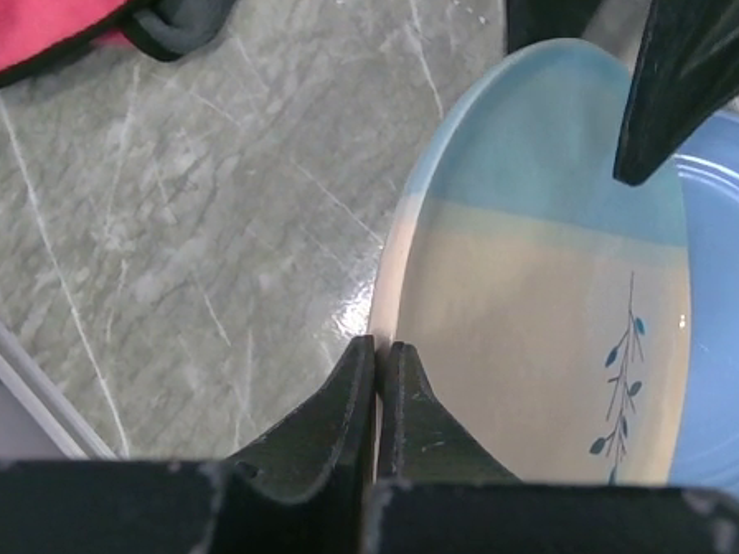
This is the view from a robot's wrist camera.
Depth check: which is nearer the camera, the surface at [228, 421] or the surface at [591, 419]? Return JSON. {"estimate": "surface at [591, 419]"}
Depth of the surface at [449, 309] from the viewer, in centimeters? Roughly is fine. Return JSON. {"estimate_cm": 17}
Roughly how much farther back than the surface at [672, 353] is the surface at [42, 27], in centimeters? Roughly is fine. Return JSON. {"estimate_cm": 8}
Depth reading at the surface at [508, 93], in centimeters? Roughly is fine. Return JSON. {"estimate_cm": 18}
